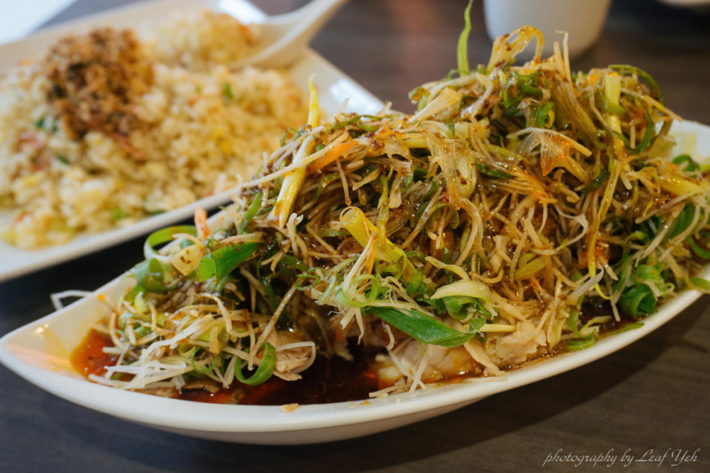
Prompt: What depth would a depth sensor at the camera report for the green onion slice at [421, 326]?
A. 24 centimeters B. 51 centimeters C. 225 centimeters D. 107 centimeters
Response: A

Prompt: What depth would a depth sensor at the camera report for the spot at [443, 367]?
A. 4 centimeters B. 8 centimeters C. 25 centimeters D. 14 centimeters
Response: C

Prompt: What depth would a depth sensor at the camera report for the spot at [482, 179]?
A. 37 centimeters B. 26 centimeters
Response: B

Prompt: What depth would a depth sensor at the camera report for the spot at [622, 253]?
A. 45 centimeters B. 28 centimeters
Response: B

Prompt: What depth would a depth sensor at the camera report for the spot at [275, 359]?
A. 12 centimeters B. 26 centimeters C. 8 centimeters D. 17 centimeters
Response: B

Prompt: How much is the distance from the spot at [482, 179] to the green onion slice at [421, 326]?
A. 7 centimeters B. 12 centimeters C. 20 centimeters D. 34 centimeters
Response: A

